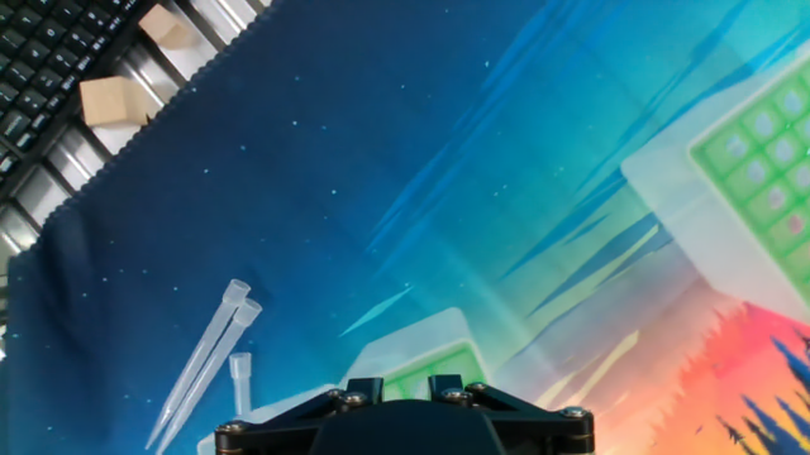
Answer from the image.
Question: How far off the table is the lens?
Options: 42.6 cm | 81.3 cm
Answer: 42.6 cm

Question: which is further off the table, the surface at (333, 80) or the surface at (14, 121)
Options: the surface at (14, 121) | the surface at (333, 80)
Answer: the surface at (14, 121)

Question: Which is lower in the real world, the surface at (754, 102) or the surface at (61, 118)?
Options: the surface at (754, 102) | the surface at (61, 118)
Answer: the surface at (61, 118)

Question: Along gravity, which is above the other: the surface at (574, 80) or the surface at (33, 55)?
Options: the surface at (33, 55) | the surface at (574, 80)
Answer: the surface at (33, 55)

